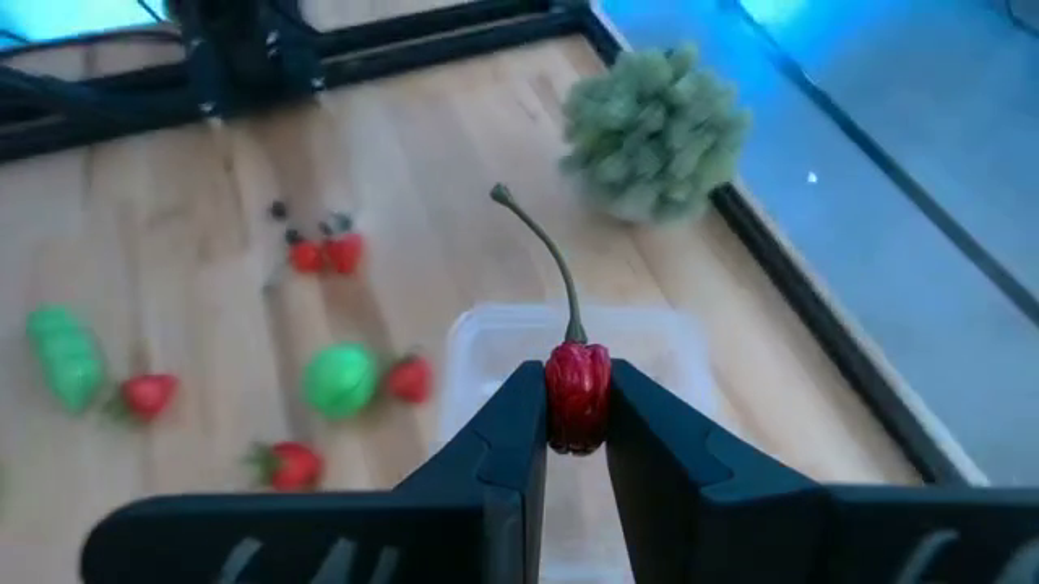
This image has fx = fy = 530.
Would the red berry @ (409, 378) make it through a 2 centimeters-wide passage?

No

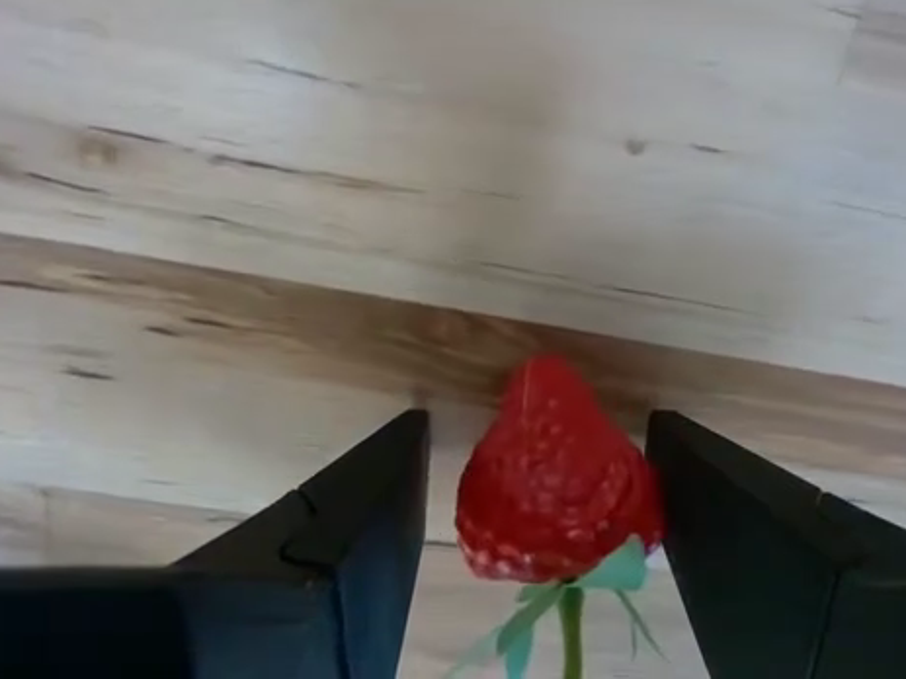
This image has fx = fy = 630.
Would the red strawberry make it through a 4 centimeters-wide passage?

Yes

